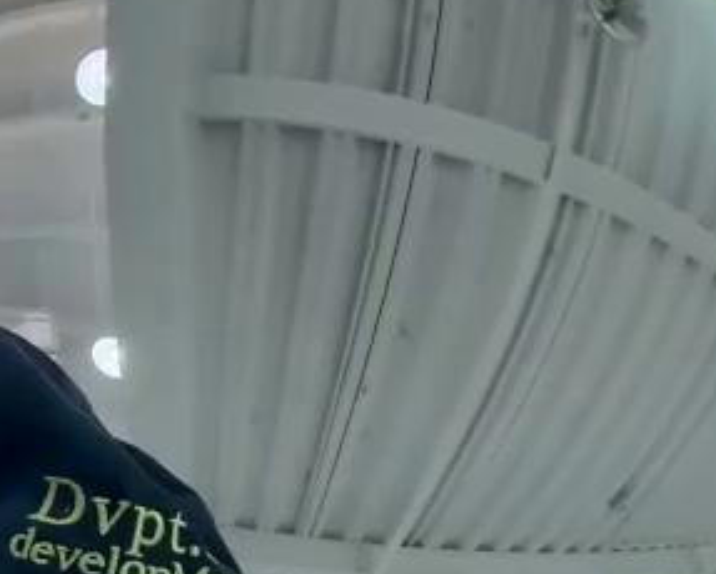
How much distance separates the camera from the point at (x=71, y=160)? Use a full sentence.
The image puts the point at (x=71, y=160) at a depth of 3.64 m.
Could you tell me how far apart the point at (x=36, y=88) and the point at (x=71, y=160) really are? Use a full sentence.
Between the point at (x=36, y=88) and the point at (x=71, y=160), the distance is 0.98 m.
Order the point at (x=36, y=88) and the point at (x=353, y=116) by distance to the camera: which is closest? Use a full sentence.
Between the point at (x=36, y=88) and the point at (x=353, y=116), the one closer to the camera is the point at (x=353, y=116).
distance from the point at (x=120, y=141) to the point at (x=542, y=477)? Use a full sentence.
The Euclidean distance from the point at (x=120, y=141) to the point at (x=542, y=477) measures 2.35 m.
